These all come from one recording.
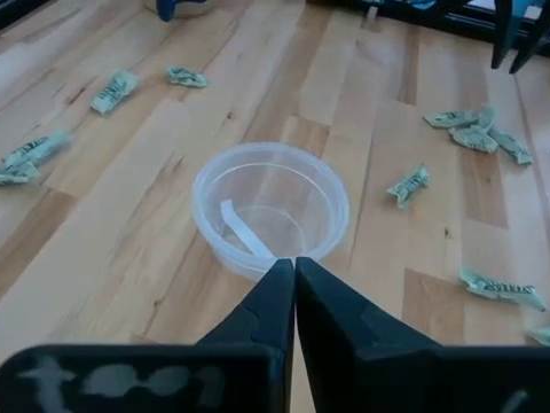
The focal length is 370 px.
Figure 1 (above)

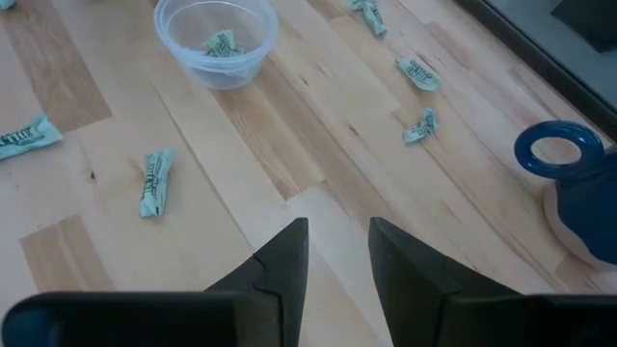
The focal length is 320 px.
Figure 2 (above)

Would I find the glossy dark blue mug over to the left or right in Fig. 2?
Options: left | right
right
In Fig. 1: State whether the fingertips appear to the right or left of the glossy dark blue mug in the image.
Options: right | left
right
